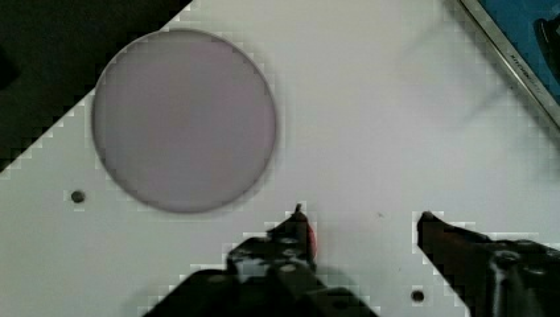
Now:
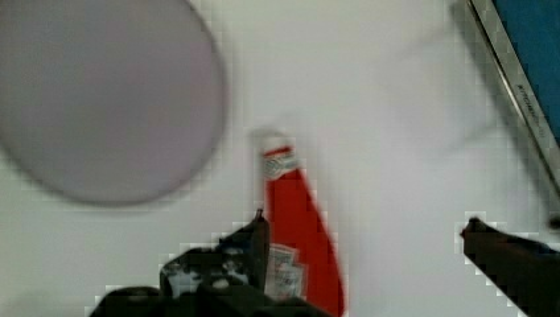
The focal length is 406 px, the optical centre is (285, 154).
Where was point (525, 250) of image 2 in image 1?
on the gripper
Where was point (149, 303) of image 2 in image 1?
on the gripper
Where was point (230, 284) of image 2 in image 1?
on the gripper
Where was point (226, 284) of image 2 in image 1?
on the gripper
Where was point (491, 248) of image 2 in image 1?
on the gripper
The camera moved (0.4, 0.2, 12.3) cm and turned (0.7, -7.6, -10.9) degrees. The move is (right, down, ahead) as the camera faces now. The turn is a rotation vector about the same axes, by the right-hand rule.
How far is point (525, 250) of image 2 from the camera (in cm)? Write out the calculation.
Same point in image 1: it moves with the camera, so can't triangulate
Depth by eye ≈ 13.1 cm
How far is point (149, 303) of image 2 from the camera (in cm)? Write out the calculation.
Same point in image 1: it moves with the camera, so can't triangulate
Depth by eye ≈ 9.3 cm
